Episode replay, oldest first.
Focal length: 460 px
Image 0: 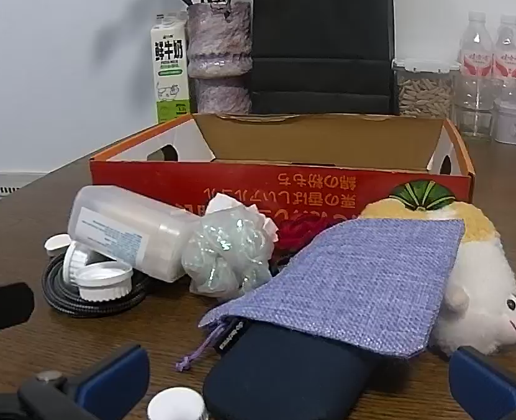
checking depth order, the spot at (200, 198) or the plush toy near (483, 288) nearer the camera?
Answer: the plush toy near (483, 288)
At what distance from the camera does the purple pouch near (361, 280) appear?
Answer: 8.8 in
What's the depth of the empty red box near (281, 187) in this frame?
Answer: 14.2 in
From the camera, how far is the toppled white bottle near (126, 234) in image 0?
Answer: 11.6 in
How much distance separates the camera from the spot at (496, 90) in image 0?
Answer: 28.6 in
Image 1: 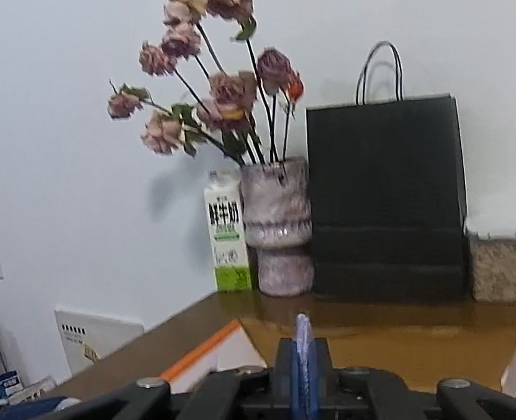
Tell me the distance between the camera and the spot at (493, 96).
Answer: 27.4 in
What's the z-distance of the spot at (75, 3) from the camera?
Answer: 45.6 in
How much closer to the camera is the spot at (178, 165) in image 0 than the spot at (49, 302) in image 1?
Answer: 42.2 in
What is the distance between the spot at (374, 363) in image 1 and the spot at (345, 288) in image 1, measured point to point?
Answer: 11.6 in
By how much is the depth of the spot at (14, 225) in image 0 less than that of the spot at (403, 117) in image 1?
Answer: 7.8 in
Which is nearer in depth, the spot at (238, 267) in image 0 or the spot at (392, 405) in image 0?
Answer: the spot at (392, 405) in image 0
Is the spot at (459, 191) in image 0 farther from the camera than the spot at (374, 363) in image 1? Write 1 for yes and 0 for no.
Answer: 0
